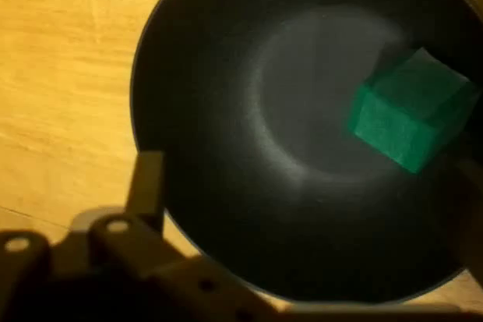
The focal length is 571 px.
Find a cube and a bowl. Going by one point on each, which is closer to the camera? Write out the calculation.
Cube: at (413, 111), depth ≈ 22.2 cm
Bowl: at (205, 72), depth ≈ 30.1 cm
Depths: 22.2 < 30.1
Closer to the camera: cube
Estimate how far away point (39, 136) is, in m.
0.421
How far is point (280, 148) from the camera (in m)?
0.318
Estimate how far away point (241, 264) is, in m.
0.294
